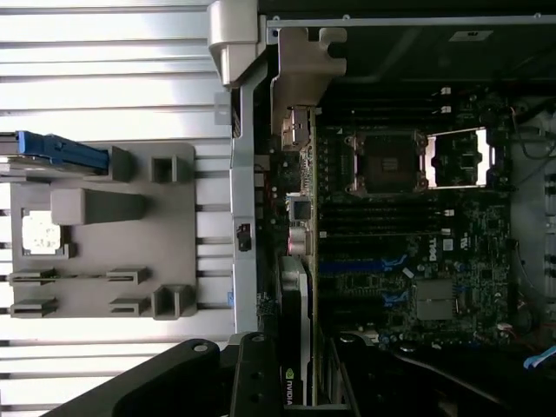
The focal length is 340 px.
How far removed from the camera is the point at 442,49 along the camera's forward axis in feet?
1.007

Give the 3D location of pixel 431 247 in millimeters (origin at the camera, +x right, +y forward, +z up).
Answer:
(179, 396, -40)

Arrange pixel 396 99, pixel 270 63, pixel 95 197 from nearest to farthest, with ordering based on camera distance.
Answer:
pixel 270 63
pixel 95 197
pixel 396 99

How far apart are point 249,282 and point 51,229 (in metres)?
0.280

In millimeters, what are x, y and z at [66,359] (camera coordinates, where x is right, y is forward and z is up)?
(-260, 417, -181)

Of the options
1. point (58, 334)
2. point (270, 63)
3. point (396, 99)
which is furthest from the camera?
point (58, 334)

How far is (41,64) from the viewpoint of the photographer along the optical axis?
40.9cm

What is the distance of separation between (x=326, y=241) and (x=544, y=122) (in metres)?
0.305

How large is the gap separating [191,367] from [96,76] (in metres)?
0.425

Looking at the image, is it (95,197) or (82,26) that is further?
(82,26)

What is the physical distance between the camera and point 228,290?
41.3cm

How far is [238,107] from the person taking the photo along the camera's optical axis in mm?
258

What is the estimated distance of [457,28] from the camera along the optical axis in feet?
0.883

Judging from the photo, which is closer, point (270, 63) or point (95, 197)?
point (270, 63)

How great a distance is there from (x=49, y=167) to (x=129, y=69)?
0.177 m

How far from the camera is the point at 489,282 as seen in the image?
0.399 m

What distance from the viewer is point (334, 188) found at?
0.387 meters

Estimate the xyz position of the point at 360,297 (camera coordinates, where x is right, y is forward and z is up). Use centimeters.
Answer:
(9.7, 39.7, -9.9)

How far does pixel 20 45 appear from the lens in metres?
0.409

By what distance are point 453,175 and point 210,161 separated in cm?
28.5

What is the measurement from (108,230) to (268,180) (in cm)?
20.1

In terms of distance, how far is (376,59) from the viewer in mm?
326
